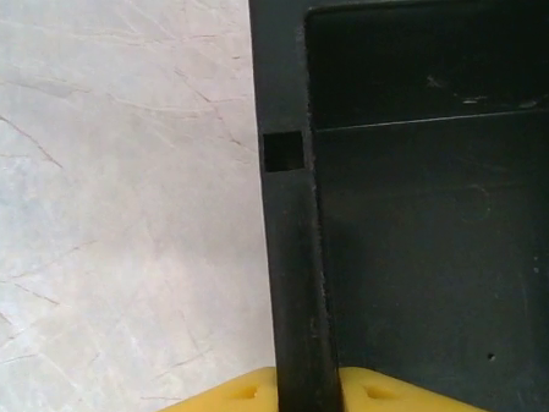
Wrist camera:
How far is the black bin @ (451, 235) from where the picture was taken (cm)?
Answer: The depth is 14.7 cm.
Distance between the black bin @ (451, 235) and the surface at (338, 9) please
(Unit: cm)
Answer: That's roughly 8.6 cm.
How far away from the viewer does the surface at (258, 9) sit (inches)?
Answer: 3.5 in.
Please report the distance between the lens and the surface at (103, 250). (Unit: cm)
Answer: I'd say 16.5 cm.
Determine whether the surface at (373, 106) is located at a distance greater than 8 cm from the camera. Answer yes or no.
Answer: Yes
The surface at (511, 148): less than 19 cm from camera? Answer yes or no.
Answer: Yes
